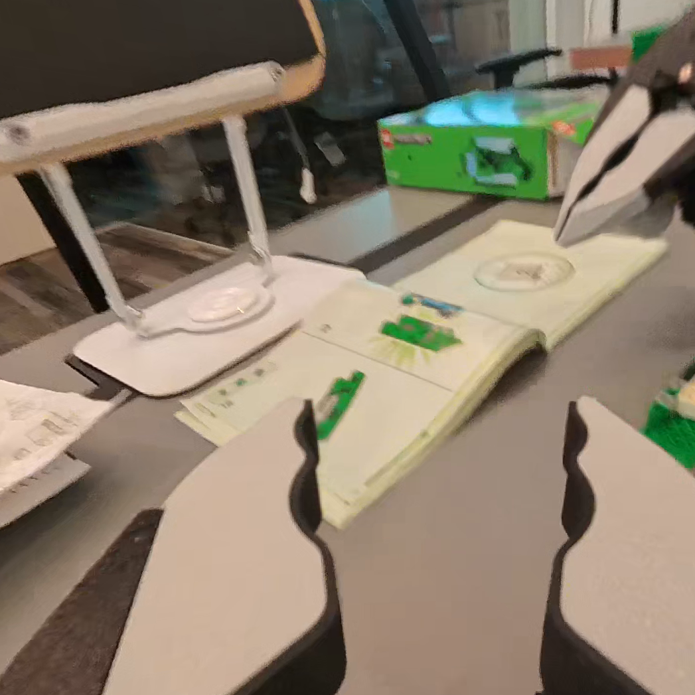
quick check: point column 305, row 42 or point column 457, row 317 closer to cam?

point column 457, row 317

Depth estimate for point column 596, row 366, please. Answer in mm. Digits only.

329

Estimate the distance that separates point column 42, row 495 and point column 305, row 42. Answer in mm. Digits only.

401

